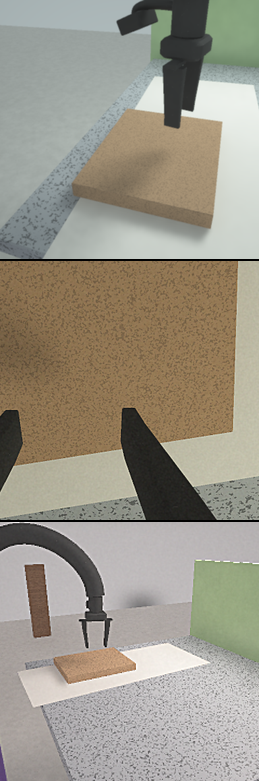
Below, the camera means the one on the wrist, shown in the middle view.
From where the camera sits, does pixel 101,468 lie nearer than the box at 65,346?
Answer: no
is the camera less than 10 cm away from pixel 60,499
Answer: no
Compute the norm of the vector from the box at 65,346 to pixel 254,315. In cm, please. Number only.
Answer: 15.8
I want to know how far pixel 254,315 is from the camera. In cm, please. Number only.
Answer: 22.4
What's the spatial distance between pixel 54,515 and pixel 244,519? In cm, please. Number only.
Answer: 23.1
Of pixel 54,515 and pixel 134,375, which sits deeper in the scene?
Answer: pixel 54,515
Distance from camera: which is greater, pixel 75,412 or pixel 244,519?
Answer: pixel 244,519
